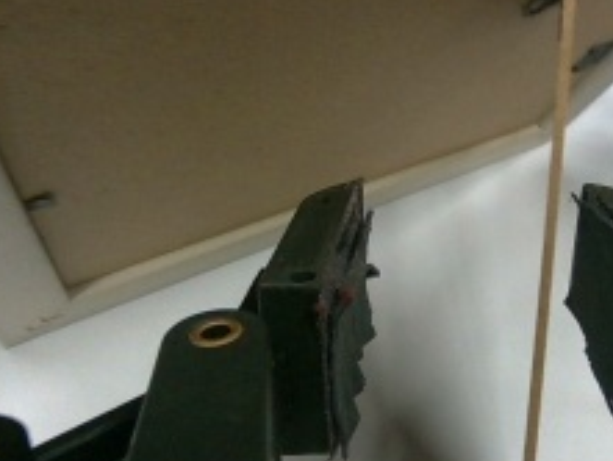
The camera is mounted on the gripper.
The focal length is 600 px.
When you look at this picture and think about how far things are from the camera, which would you say is nearer, pixel (245,379) or pixel (31,367)? -> pixel (245,379)
Which lies at a shorter distance from the camera: pixel (273,279) or pixel (447,206)? -> pixel (273,279)
Roughly how far is pixel (447,206) from pixel (414,451) in the actual scene? I need it in m. Roughly is fine. -> 0.11 m
Estimate depth: pixel (414,451). I need it in m. Roughly is fine. -> 0.20 m
Measure how far pixel (245,379) and pixel (436,409) are from each other. I need it in m. Roughly is fine. -> 0.15 m
In this picture, how far from the camera is pixel (98,298)? I need it in m. Roughly is fine. -> 0.21 m
